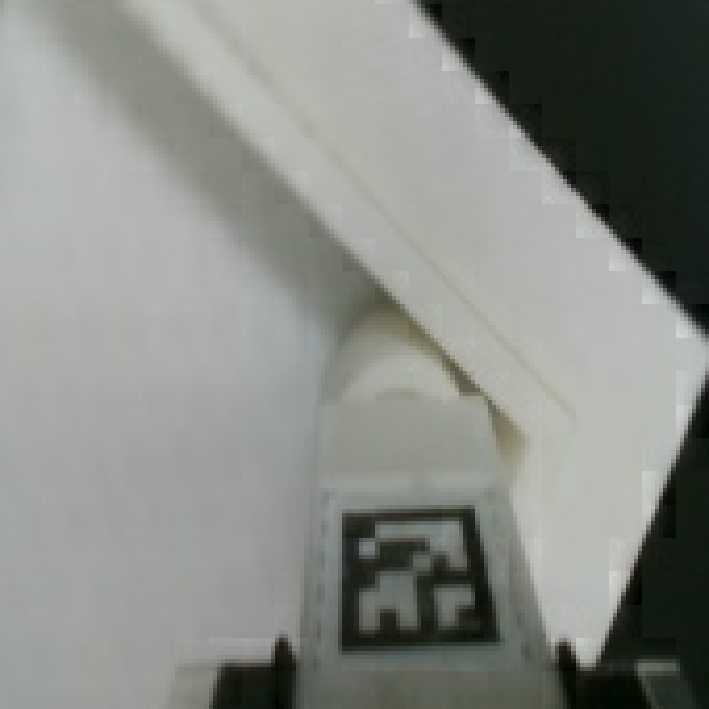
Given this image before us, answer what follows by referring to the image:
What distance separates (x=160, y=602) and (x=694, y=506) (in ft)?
0.437

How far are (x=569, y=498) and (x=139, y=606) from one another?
10.3 cm

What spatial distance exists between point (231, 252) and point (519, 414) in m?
0.068

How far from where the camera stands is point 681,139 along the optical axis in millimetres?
151

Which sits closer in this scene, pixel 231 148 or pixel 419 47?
pixel 419 47

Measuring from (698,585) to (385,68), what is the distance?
112 mm

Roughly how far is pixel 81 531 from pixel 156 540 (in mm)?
18

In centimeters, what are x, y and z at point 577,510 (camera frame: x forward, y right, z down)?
(13.3, 4.6, 1.8)

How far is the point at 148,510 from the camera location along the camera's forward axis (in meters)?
0.161

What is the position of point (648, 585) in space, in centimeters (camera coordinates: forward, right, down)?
(16.5, 7.5, 3.3)

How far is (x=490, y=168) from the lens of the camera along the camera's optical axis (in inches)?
4.87

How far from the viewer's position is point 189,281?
0.504ft

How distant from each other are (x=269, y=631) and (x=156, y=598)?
0.091 feet

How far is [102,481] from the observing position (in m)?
0.160

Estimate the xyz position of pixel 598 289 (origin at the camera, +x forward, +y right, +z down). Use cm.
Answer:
(12.7, 4.8, -0.7)

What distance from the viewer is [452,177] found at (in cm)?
12.4

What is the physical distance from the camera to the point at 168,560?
0.163 metres

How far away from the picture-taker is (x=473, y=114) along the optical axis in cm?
12.2

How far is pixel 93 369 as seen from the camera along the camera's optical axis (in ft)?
0.513

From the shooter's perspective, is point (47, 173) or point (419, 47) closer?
point (419, 47)
